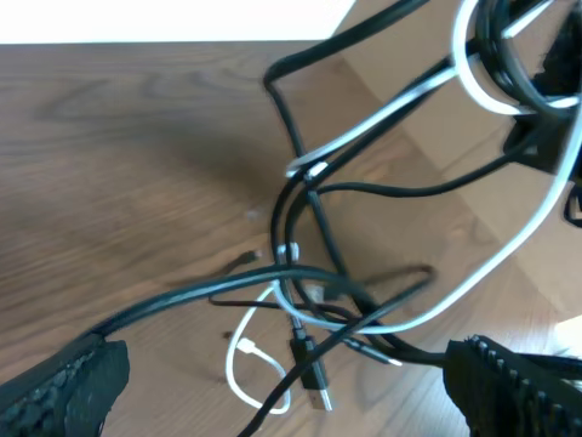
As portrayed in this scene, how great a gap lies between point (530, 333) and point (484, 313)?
0.131 meters

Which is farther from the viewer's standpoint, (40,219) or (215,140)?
(215,140)

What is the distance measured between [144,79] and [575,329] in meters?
0.964

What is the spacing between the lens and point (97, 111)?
0.461 metres

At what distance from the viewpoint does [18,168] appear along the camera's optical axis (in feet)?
1.224

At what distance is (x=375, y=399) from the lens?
17.94 inches

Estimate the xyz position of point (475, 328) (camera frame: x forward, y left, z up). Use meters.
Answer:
(0.641, -0.302, -0.179)

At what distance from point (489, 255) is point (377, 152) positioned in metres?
0.313

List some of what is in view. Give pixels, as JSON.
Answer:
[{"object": "white cord", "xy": [529, 231]}, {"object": "black plug", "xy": [317, 379]}]

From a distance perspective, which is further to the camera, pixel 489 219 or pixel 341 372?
pixel 489 219

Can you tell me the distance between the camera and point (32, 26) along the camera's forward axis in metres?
0.444

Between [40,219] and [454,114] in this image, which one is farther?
[454,114]

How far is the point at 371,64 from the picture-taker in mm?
893

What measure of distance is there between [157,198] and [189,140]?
11.1 cm

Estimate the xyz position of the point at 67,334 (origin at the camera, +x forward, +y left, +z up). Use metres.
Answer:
(0.323, 0.185, -0.096)

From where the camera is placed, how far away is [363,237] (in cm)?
60.7

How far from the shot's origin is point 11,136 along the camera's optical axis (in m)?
0.386

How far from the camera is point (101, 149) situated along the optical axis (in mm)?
435
